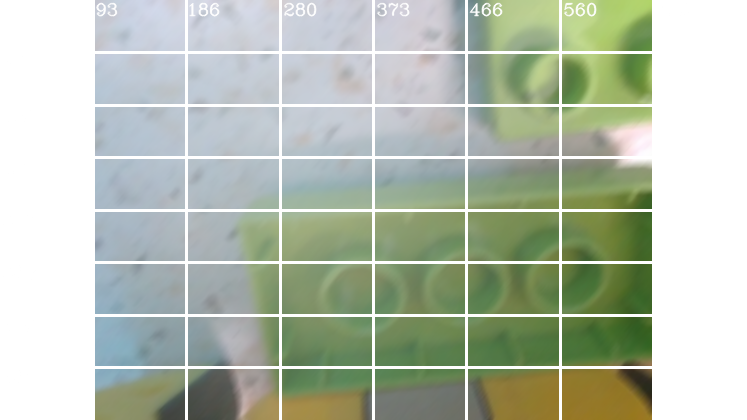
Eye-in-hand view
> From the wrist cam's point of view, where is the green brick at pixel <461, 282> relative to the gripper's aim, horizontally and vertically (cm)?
0.6 centimetres right / 2.8 centimetres up.
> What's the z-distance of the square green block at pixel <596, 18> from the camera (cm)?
About 6.4 centimetres.
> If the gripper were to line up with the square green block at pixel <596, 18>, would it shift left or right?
Right.
